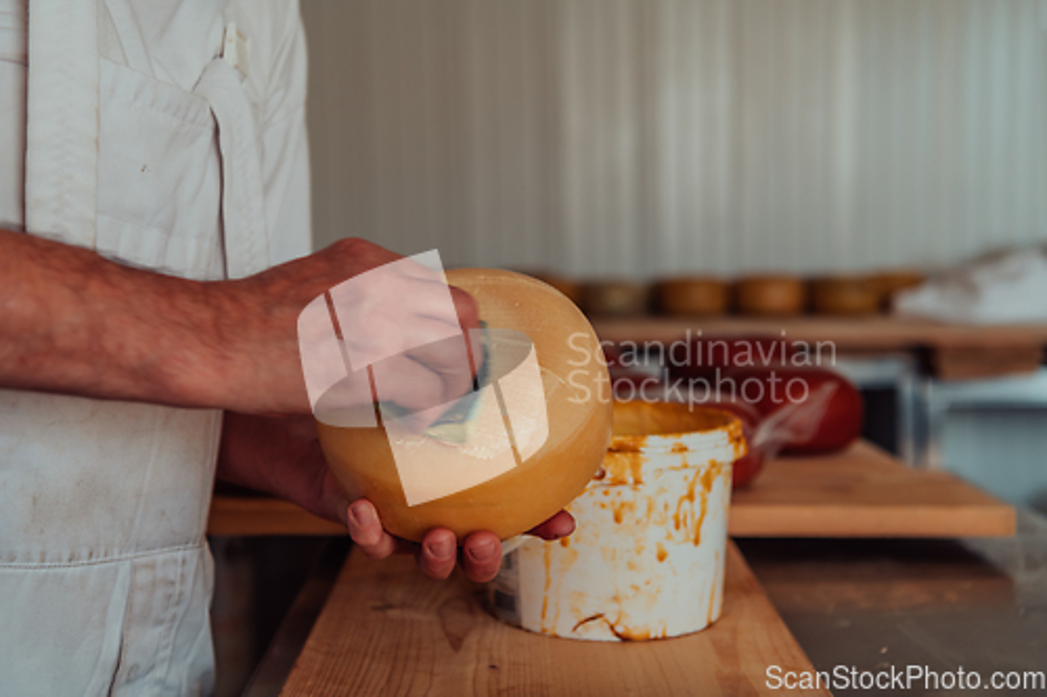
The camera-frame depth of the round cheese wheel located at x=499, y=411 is 712 millimetres.
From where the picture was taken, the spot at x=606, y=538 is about 866 millimetres away.
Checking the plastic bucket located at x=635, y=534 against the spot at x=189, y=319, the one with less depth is the spot at x=189, y=319.
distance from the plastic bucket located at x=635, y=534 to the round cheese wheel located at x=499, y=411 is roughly 199 millimetres
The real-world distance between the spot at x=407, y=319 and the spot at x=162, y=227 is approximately 257 millimetres.
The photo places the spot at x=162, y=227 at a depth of 843 millimetres.
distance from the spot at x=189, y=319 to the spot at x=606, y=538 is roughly 336 millimetres
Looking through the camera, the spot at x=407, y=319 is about 669 millimetres away.
